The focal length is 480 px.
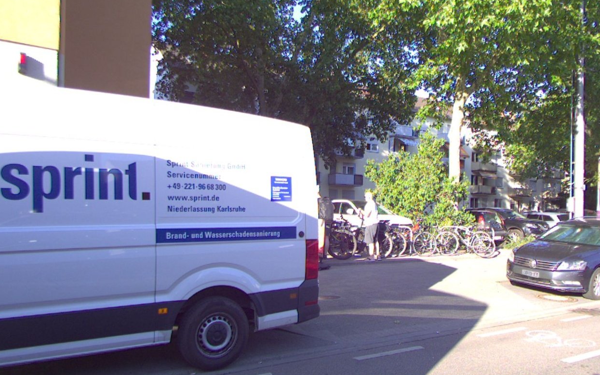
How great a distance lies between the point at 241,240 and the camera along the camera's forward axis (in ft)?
16.0

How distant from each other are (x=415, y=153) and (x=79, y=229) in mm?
14605

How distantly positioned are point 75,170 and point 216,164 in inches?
48.4

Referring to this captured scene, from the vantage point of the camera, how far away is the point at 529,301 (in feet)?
26.6

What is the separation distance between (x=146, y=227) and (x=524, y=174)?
178 ft

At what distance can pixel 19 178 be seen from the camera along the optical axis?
13.0 ft

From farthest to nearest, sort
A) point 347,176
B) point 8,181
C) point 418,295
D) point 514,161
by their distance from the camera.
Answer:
point 514,161
point 347,176
point 418,295
point 8,181

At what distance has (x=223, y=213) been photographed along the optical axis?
4828mm

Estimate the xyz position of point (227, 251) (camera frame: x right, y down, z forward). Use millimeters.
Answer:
(-719, 619, 4785)

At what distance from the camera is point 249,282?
4.87 meters

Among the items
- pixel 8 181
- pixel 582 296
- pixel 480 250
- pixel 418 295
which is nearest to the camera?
pixel 8 181

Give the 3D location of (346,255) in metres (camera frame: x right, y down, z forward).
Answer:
(1.17, 1.64, 11.90)

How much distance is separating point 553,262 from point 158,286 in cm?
760

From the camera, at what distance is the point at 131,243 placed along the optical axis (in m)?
4.38

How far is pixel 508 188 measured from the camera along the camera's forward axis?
204 ft

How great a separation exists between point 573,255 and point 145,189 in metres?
7.84

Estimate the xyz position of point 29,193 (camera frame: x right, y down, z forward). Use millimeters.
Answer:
(-2152, 49, 3959)

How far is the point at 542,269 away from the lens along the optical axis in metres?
8.87

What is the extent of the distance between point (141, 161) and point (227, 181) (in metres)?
0.82

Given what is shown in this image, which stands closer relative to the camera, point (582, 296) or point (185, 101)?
point (185, 101)

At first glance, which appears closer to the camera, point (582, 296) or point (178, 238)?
point (178, 238)

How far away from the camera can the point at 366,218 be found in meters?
11.9
